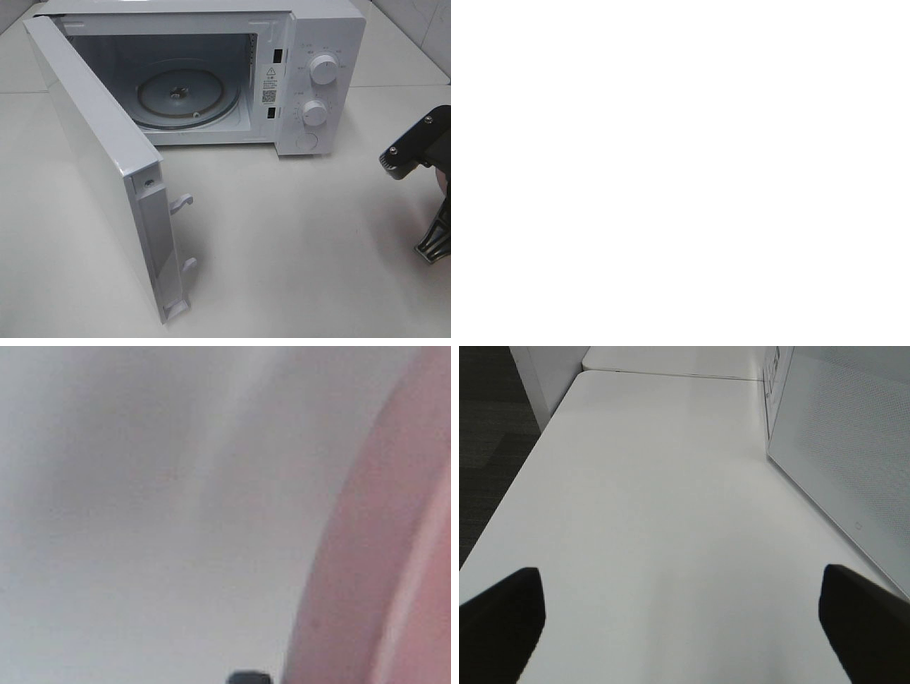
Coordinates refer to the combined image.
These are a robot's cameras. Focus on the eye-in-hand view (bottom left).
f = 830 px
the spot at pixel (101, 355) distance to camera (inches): 8.0
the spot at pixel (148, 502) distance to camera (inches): 8.4
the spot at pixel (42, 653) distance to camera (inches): 8.2
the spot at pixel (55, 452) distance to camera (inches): 7.9
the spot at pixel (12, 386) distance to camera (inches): 7.7
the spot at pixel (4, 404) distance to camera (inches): 7.7
